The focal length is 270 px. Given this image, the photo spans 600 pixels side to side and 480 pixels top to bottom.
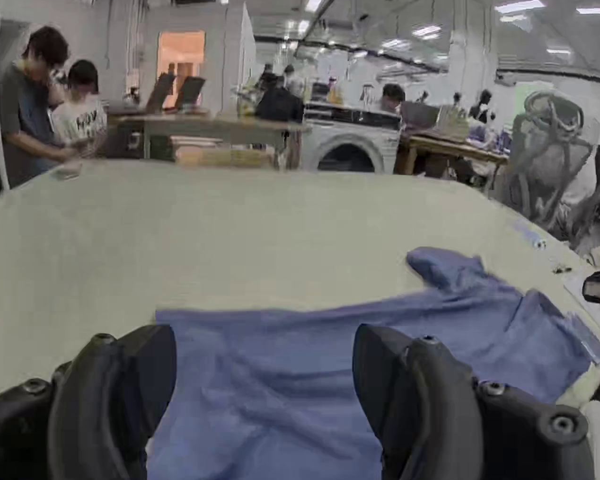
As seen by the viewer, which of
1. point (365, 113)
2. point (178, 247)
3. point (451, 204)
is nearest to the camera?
point (178, 247)

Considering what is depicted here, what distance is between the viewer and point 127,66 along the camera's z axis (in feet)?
13.080

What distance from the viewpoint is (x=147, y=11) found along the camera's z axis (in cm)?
378.3

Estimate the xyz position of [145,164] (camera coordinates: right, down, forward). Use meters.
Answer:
(-0.623, -0.301, 0.941)

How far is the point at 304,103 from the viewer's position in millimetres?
1302

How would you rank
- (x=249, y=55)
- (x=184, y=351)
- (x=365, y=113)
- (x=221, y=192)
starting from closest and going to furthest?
(x=184, y=351) < (x=221, y=192) < (x=365, y=113) < (x=249, y=55)

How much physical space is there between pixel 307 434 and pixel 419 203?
0.847 metres

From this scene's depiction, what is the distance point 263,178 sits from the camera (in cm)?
95.6

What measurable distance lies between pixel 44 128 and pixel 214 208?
120.9 cm

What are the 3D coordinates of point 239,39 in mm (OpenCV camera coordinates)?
(-1228, -4426, 4733)

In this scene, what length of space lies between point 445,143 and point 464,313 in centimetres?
140.7

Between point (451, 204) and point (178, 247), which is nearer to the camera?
point (178, 247)

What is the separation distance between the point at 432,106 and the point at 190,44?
553.2 centimetres

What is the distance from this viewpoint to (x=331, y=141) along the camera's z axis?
4.613ft

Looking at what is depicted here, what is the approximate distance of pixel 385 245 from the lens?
0.601m

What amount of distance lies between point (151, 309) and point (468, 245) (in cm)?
73.3

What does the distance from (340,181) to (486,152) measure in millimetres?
1307

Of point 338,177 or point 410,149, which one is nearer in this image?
point 338,177

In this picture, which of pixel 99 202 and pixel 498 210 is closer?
pixel 99 202

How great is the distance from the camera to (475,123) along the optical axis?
1766 millimetres

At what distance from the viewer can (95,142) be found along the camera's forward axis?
128.7 cm

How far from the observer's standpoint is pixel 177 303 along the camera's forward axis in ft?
1.157

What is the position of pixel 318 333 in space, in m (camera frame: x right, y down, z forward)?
(0.027, 0.123, 0.343)
